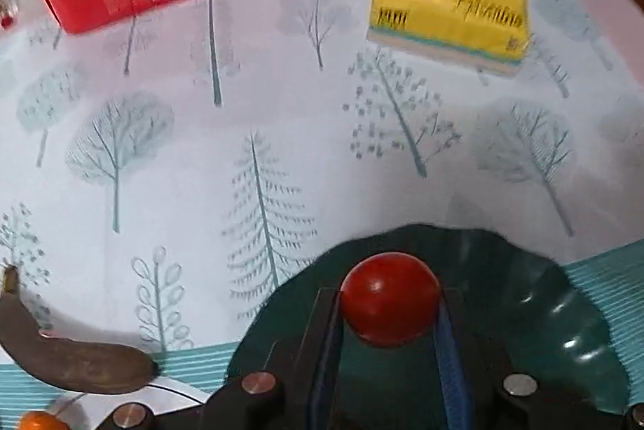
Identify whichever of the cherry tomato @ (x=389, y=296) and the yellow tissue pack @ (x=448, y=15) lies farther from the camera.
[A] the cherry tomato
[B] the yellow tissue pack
B
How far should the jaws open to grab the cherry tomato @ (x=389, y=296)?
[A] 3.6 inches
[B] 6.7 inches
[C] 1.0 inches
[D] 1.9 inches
C
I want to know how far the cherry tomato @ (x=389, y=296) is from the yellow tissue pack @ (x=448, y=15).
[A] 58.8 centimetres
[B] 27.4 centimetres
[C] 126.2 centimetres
B
